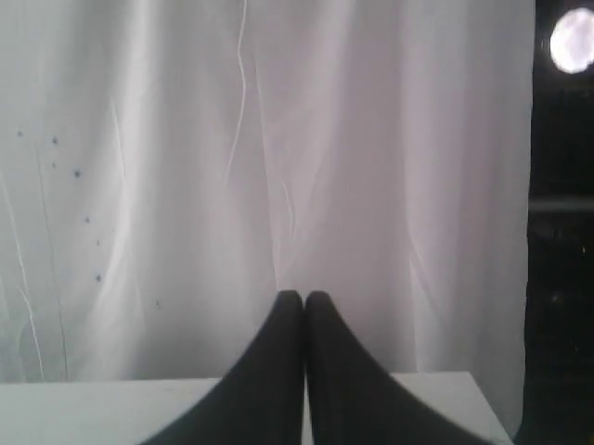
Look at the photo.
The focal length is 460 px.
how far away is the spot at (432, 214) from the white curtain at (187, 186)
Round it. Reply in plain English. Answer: Roughly 37 centimetres in a straight line.
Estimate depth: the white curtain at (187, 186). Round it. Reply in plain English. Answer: Approximately 68 centimetres.
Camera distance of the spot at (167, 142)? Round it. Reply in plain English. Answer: It's roughly 67 centimetres from the lens.
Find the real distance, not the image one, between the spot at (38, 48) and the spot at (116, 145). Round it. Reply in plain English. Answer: 16 centimetres
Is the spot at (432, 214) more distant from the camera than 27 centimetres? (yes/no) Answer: yes
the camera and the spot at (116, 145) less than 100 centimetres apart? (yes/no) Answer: yes
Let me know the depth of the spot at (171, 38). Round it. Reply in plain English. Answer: 64 centimetres, roughly.
